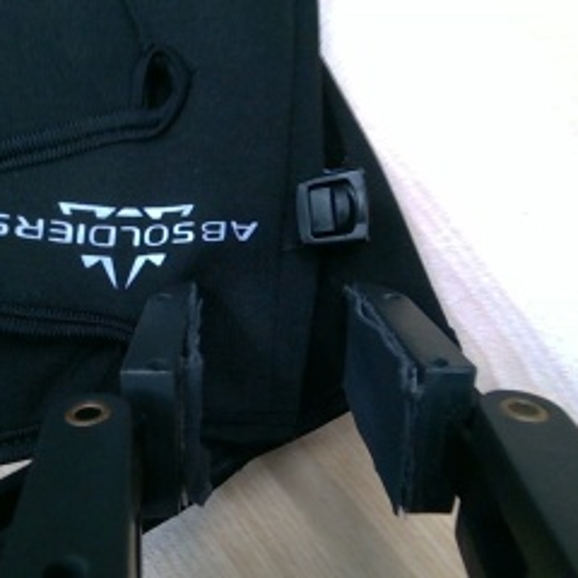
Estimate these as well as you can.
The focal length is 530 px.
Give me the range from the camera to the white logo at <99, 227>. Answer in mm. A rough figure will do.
96 mm
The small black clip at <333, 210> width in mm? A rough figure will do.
12 mm
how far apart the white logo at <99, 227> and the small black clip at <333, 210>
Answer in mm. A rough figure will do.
43 mm
